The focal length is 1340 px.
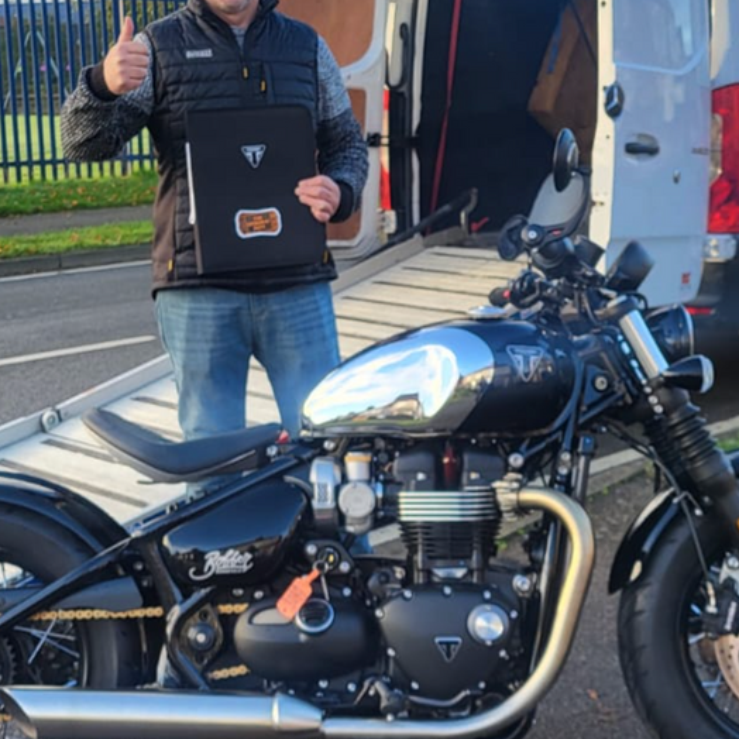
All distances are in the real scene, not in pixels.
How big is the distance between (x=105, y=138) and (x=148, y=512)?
0.94 meters

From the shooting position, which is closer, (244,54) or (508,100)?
(244,54)

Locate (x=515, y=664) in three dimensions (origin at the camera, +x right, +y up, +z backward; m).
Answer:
(0.30, -0.60, -2.74)

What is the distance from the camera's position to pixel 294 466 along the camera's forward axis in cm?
279

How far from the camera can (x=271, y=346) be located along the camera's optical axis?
3493 mm

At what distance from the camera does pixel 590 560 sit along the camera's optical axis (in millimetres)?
2682

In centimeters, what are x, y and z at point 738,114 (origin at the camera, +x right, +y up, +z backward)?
(153, 106, -550)

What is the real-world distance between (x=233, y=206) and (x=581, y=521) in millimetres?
1211

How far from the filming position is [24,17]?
53.1 feet

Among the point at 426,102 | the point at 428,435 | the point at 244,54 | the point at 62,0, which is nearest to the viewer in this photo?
the point at 428,435

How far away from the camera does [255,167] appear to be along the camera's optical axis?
329cm

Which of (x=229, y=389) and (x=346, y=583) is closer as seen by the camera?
(x=346, y=583)

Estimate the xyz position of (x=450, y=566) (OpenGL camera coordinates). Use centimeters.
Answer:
(17, -40, -275)

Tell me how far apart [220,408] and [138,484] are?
1000 millimetres

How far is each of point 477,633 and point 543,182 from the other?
5084mm

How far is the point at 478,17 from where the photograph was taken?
703cm

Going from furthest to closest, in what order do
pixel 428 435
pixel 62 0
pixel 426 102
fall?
1. pixel 62 0
2. pixel 426 102
3. pixel 428 435

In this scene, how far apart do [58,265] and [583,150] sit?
20.1ft

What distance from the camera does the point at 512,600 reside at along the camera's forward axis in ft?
8.99

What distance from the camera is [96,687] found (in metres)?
2.83

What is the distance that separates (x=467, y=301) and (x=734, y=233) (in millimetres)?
1157

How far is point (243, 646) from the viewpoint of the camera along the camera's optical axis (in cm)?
275

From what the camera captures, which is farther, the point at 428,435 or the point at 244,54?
the point at 244,54
